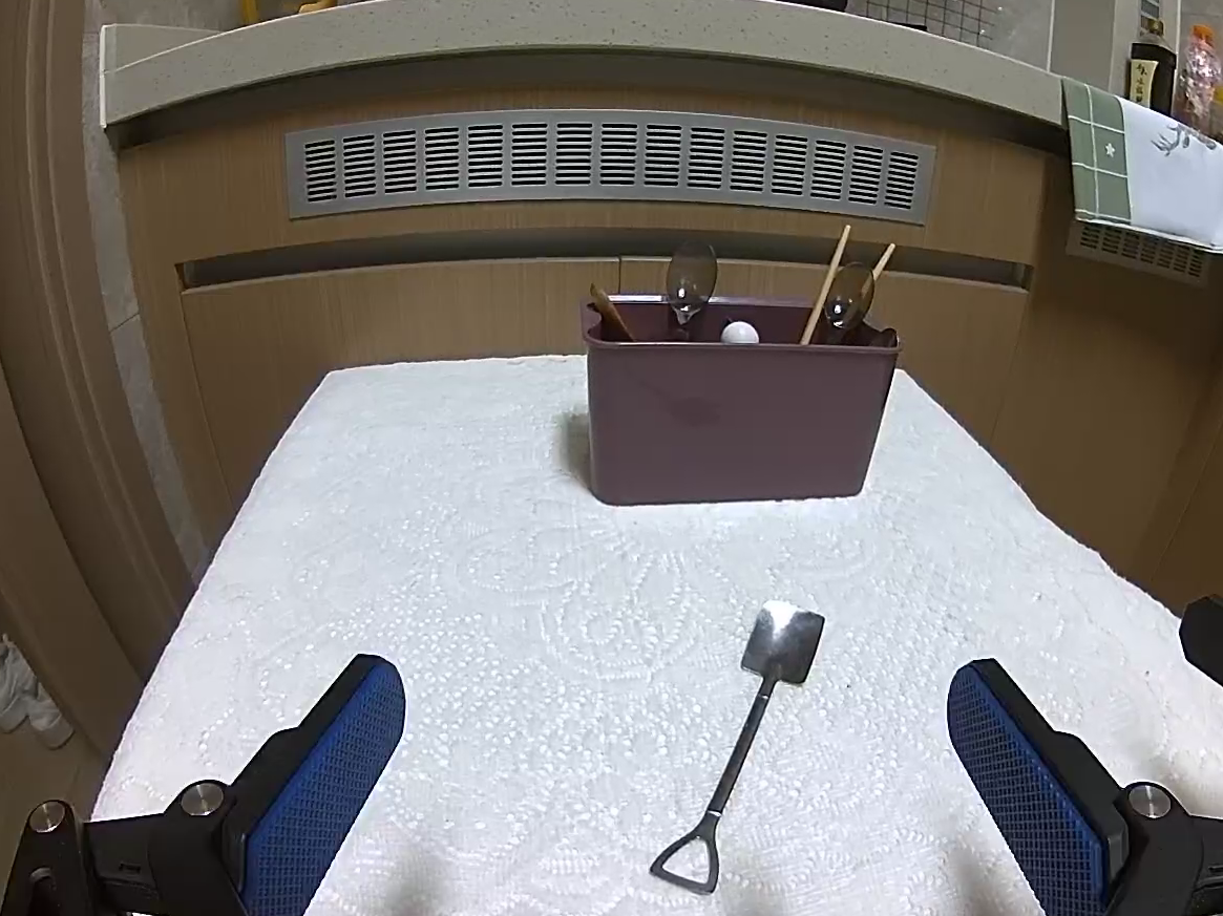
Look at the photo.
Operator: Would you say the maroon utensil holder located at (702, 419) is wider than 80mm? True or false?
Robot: True
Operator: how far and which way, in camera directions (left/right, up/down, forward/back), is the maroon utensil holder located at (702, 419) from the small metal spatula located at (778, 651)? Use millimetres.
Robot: 32mm to the left, 114mm up, 77mm forward
